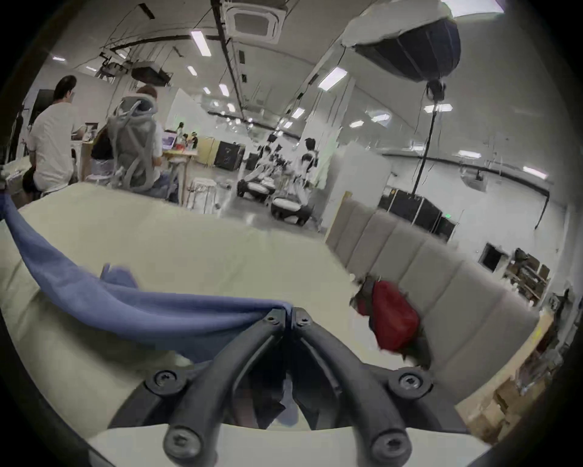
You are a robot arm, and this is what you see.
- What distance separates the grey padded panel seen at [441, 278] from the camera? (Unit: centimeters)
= 37
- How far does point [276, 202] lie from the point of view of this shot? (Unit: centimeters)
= 289
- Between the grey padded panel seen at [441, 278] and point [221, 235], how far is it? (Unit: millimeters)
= 863
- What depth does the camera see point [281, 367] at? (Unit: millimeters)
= 81
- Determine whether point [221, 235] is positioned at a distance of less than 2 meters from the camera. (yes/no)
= yes
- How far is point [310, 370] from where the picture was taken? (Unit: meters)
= 0.06
